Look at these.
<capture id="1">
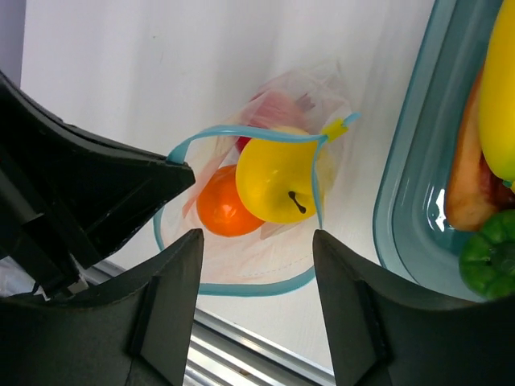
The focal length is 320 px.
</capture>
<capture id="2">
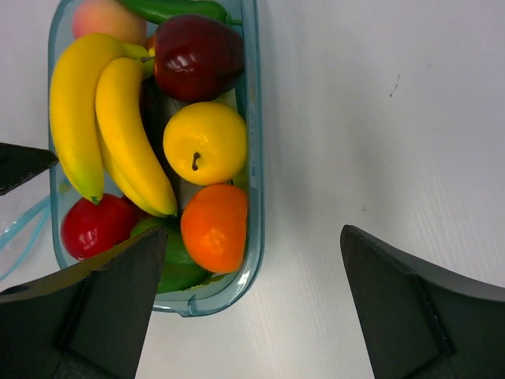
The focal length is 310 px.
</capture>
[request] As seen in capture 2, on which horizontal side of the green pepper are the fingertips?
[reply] right
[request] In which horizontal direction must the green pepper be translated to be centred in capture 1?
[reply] left
